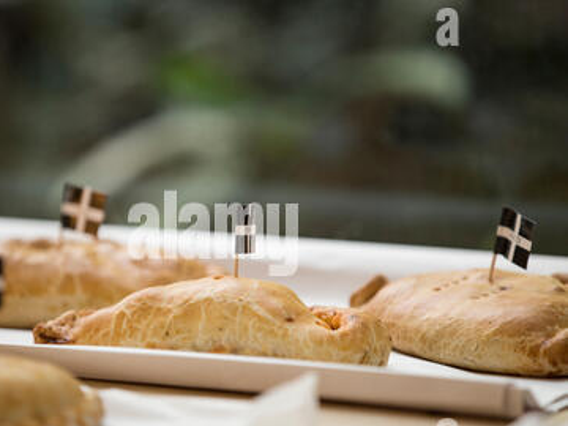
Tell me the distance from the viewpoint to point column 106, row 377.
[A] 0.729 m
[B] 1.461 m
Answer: [A]
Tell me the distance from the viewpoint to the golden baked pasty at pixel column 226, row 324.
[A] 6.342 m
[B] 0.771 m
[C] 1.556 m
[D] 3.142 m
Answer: [B]
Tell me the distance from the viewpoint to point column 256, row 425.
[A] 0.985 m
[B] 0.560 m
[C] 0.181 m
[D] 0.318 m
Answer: [B]
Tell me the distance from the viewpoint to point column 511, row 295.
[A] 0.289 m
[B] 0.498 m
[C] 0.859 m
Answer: [C]
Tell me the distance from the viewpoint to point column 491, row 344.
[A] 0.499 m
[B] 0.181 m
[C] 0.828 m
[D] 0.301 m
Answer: [C]
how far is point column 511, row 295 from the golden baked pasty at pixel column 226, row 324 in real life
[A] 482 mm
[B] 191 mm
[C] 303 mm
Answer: [B]
